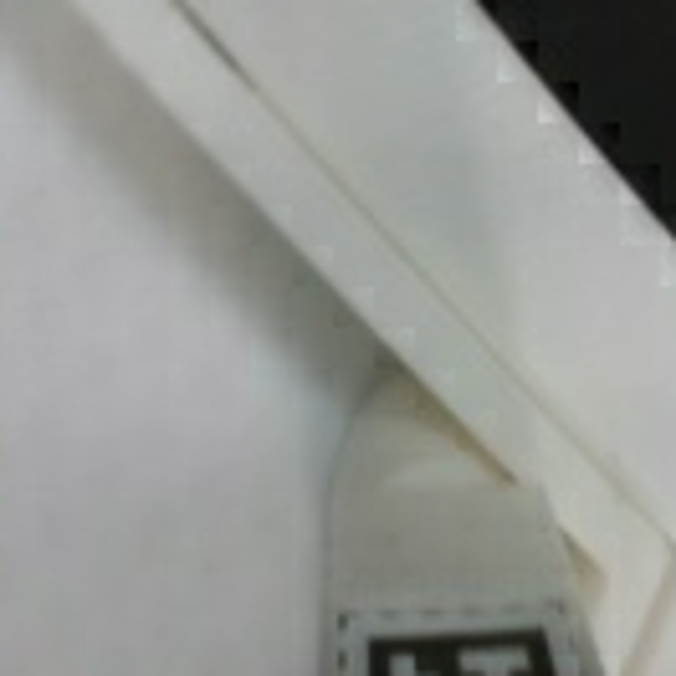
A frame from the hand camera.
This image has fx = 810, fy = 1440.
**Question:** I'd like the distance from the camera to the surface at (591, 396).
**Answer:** 11.1cm, roughly.

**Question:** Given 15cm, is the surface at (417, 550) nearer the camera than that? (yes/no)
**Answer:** yes

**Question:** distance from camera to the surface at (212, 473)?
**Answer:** Around 14.3cm.

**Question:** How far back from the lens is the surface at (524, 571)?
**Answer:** I'd say 9.0cm.

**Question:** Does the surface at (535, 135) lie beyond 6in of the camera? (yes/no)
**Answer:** no

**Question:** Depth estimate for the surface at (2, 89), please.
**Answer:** It's 13.4cm away.

